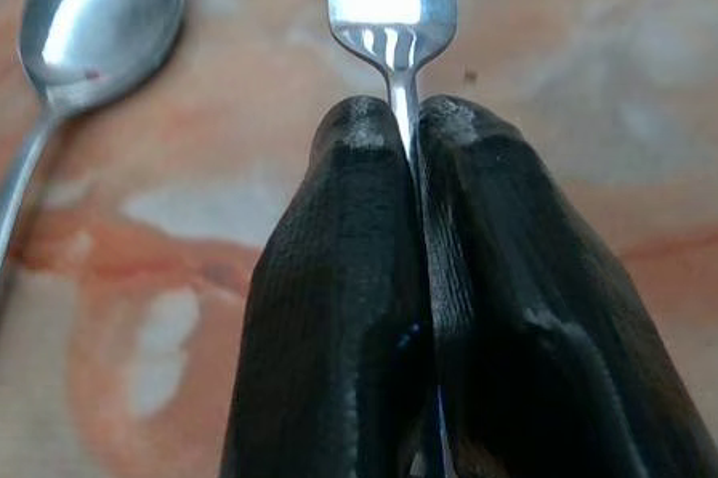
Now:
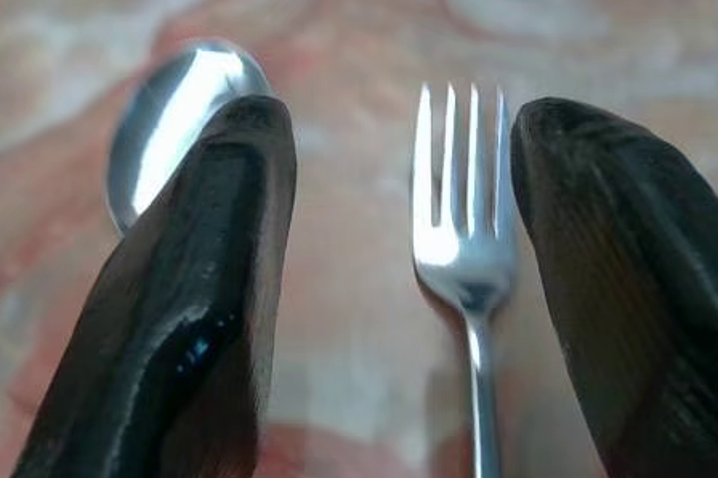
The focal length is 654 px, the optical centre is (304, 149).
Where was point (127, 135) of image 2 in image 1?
[38, 0]
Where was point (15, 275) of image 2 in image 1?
out of view
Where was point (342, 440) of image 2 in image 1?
[241, 247]
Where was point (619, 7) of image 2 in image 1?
out of view
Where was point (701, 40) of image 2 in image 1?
out of view
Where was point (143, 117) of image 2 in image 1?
out of view
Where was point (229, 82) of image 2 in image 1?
out of view
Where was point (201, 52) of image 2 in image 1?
out of view
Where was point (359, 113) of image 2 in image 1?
out of view
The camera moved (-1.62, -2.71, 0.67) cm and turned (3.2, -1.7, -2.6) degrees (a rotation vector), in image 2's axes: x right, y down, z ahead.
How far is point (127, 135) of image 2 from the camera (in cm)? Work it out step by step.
In image 1: (38, 0)
Lens distortion: small
With the camera's turn undone = (38, 0) rotated by (-3.2, 1.7, 2.6) degrees = (69, 28)
Shift in y = 28 - 135 = -107 px
Pixels from centre = 28 - 149 = -121 px
Depth = (focal length * move down - pixels from centre * move ahead) / shift = (654 * (-2.71) - (-121) * 0.67) / (-107) = (-1772.34 - (-81.07)) / (-107) = -1691.27 / (-107) = 15.8 cm
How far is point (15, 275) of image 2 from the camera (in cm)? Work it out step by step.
In image 1: out of view, so can't triangulate
Depth by eye ~ 14.5 cm
